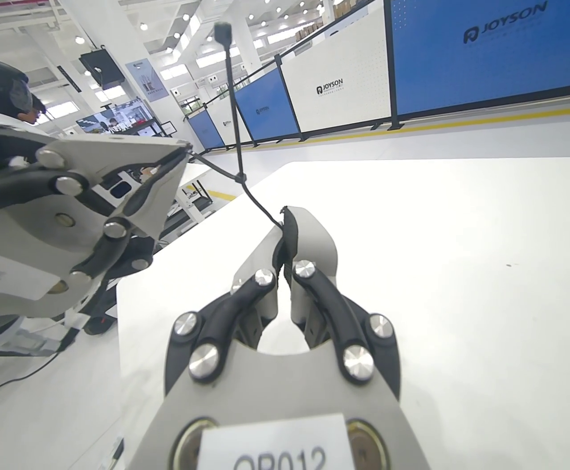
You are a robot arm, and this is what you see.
Prompt: How far is pixel <472, 87> from where the picture was taken? [centimetres]
Response: 139 centimeters

Prompt: Is pixel <400, 283> nearer the camera than pixel <204, 40> is? True or false?
Response: True

Prompt: Camera distance of pixel <336, 303>? [centimetres]
Response: 7 centimeters

Prompt: Please give distance of pixel <212, 127> from pixel <400, 283>. [centimetres]
Response: 438 centimeters

Prompt: So how far away from us is pixel <518, 138> in this picture? [centimetres]
Response: 124 centimeters

Prompt: Which has more distance from the camera: pixel <212, 127> or pixel <495, 417>?
Response: Pixel <212, 127>

Prompt: Measure the straight-line distance from pixel <518, 138> to pixel <204, 40>. [centimetres]
Response: 552 centimeters

